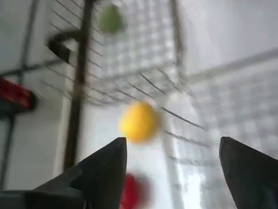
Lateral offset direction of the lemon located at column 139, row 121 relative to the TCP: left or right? Left.
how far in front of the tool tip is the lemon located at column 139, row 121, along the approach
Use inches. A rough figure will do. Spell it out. Eight inches.
